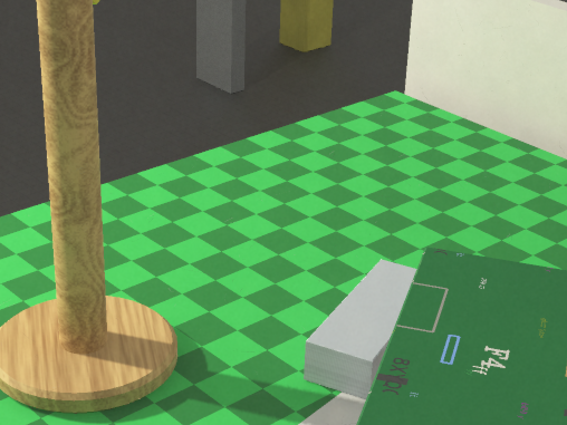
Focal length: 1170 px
the point at [498, 29] depth value: 102.9 centimeters.
the block near [358, 331] observed depth: 68.0 centimeters.
depth to the point at [337, 260]: 81.2 centimeters.
camera range to the point at [20, 280]: 77.3 centimeters.
est. distance the block near [358, 331] to the point at [20, 280]: 23.8 centimeters.
the point at [85, 30] z-depth: 59.2 centimeters.
